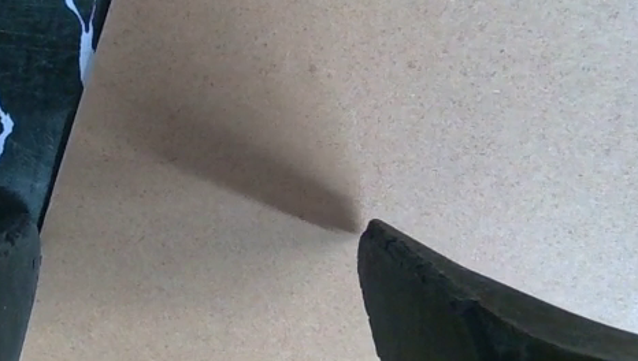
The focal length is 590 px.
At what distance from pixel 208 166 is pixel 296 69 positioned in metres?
0.03

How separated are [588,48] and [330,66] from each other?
0.07m

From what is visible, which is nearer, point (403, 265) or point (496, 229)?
point (403, 265)

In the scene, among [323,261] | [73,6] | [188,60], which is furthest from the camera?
[323,261]

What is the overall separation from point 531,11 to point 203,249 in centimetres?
10.3

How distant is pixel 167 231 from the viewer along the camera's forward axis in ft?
0.52

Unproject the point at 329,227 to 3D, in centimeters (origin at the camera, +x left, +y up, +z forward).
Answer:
(-0.2, -1.3, 16.7)

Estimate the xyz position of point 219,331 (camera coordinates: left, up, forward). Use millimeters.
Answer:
(30, -45, 175)

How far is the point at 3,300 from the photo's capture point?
0.11 metres

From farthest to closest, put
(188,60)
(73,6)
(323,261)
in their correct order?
(323,261) → (188,60) → (73,6)

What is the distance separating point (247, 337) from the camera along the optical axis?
0.18 m

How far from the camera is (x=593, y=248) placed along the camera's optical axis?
19.2 cm

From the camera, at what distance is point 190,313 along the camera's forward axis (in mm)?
170

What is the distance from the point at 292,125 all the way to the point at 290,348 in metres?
0.07

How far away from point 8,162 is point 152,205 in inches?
1.57

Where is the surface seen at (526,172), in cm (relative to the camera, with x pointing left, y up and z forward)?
(-5.5, 0.2, 17.4)

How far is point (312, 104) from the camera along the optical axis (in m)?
0.15

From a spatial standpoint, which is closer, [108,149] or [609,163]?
[108,149]

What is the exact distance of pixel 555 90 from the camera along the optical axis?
0.17 meters

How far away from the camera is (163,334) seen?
0.17 meters

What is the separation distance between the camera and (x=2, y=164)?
0.408 ft

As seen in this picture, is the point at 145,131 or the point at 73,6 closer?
the point at 73,6

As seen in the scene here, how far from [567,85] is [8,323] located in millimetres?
148
